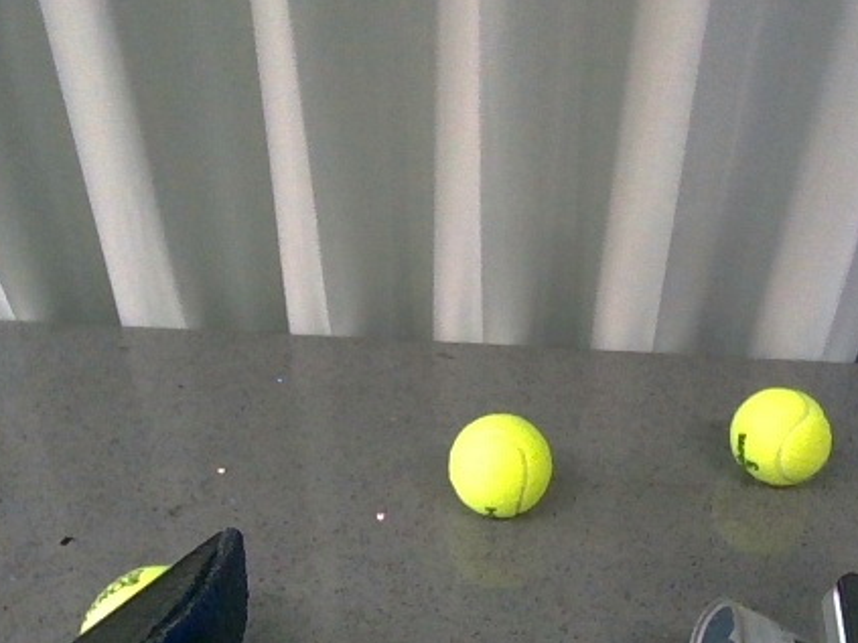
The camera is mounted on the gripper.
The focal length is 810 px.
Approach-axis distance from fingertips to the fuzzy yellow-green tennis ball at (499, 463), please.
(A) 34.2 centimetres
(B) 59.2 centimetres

A

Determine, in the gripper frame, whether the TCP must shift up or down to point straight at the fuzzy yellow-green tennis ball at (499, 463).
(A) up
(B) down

B

